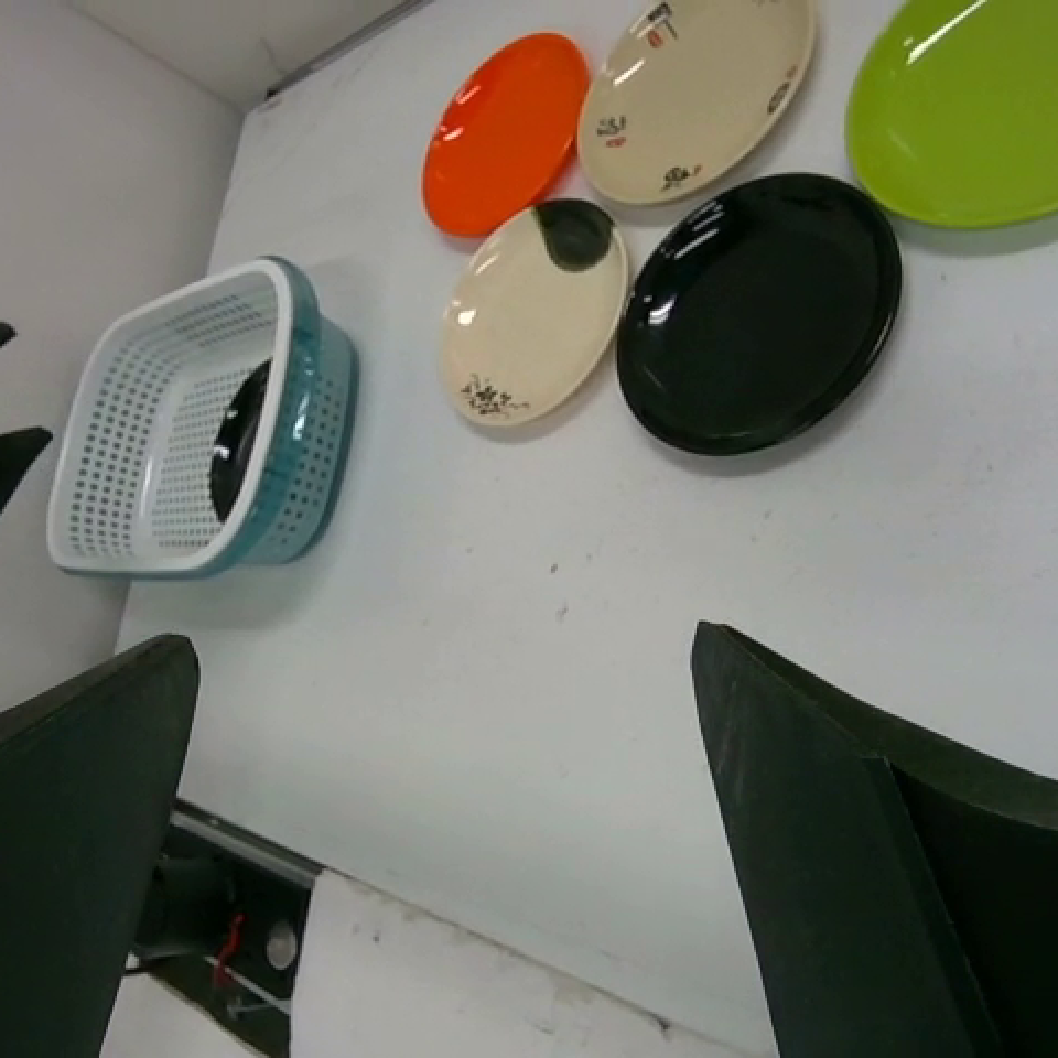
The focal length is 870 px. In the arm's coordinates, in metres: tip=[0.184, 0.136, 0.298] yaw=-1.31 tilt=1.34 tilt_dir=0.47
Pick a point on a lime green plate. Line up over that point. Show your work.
Lime green plate: pixel (995, 111)
Spot straight below the gripper: (944, 778)
Error right in the image ≈ 0.083 m
Error up in the image ≈ 0.278 m
Image right, in the arm's axes = (cos(yaw), sin(yaw)) = (cos(-1.31), sin(-1.31)) = (0.258, -0.966)
Image up, in the arm's axes = (-sin(yaw), cos(yaw)) = (0.966, 0.258)
Move = error right · image right + error up · image up = 0.083 · (0.258, -0.966) + 0.278 · (0.966, 0.258) = (0.290, -0.008) m
Target = tip + move = (0.184, 0.136) + (0.290, -0.008) = (0.474, 0.128) m
Length of the move = √(0.290² + (-0.008)²) = 0.290 m
Lined up to begin with (within 0.02 m)? 0.290 ≥ 0.02, so no
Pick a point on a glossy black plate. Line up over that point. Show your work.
Glossy black plate: pixel (761, 309)
Spot straight below the gripper: (944, 778)
Error right in the image ≈ -0.036 m
Error up in the image ≈ 0.231 m
Image right, in the arm's axes = (cos(yaw), sin(yaw)) = (cos(-1.31), sin(-1.31)) = (0.258, -0.966)
Image up, in the arm's axes = (-sin(yaw), cos(yaw)) = (0.966, 0.258)
Move = error right · image right + error up · image up = -0.036 · (0.258, -0.966) + 0.231 · (0.966, 0.258) = (0.214, 0.094) m
Target = tip + move = (0.184, 0.136) + (0.214, 0.094) = (0.398, 0.230) m
Length of the move = √(0.214² + 0.094²) = 0.234 m
Lined up to begin with (within 0.02 m)? 0.234 ≥ 0.02, so no
